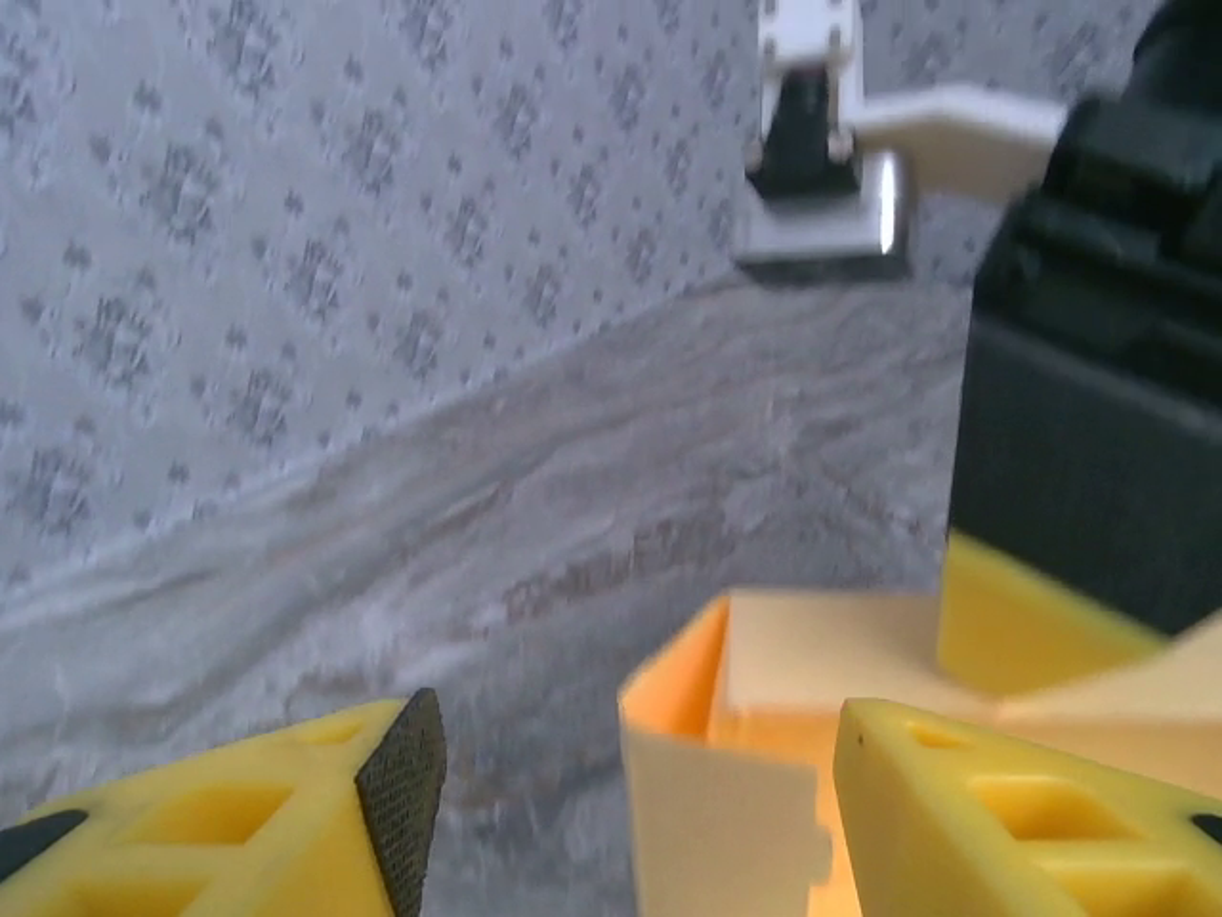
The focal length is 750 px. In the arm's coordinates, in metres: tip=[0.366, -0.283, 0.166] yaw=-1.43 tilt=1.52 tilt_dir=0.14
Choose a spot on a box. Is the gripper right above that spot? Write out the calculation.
Box: at (736, 812)
Spot straight below the gripper: below the image
Offset right in the image ≈ 0.016 m
Offset up in the image ≈ 0.031 m
Image right, in the arm's axes = (cos(yaw), sin(yaw)) = (cos(-1.43), sin(-1.43)) = (0.140, -0.990)
Image up, in the arm's axes = (-sin(yaw), cos(yaw)) = (0.990, 0.140)
Move = offset right · image right + offset up · image up = 0.016 · (0.140, -0.990) + 0.031 · (0.990, 0.140) = (0.033, -0.011) m
New position = tip + move = (0.366, -0.283) + (0.033, -0.011) = (0.399, -0.294) m
Distance to move = √(0.033² + (-0.011)²) = 0.035 m
Lined up (within 0.02 m)? 0.035 ≥ 0.02, so no
